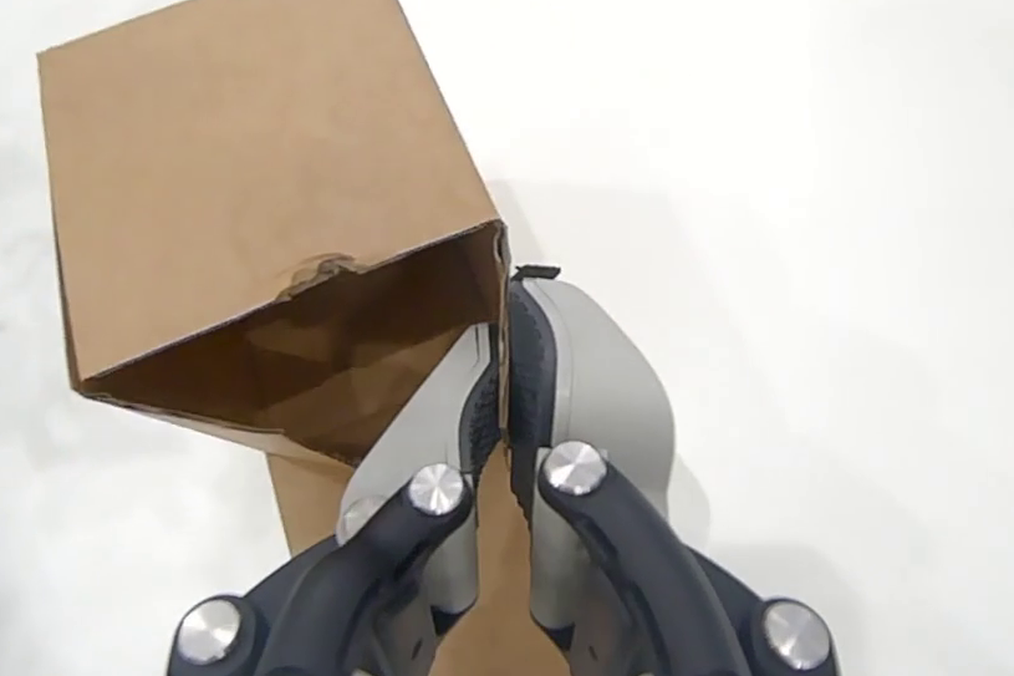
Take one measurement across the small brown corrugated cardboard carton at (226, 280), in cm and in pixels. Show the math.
Actual size ≈ 7.8 cm
Edges: (66, 339), (484, 186)
Apparent size = √((484 − 66)² + (339 − 186)²) = 445 px
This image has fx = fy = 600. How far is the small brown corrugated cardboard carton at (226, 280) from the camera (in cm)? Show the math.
Distance from the camera = focal length × actual size ÷ apparent size = 600 × 7.8 ÷ 445 = 10.5 cm
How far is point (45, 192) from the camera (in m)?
0.294
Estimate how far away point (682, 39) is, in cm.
21.0
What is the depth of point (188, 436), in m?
0.221
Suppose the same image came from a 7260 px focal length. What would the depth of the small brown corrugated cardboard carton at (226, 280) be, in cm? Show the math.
Distance from the camera = focal length × actual size ÷ apparent size = 7260 × 7.8 ÷ 445 = 127.3 cm
